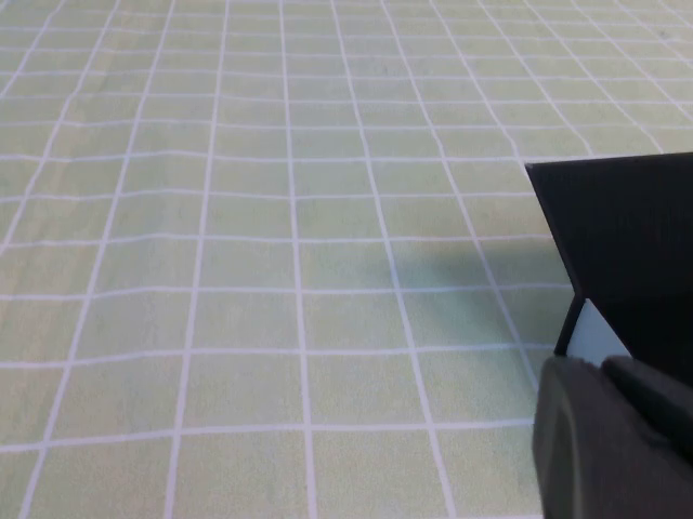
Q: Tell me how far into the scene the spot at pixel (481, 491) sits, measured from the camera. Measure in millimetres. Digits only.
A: 243
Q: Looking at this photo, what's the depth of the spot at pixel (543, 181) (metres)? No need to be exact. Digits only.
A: 0.29
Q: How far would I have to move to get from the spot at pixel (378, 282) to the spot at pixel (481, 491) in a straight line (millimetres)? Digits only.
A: 119
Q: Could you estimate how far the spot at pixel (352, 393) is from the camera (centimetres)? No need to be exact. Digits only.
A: 28
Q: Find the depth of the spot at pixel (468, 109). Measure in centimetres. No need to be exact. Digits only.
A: 47
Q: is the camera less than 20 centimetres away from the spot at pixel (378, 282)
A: No
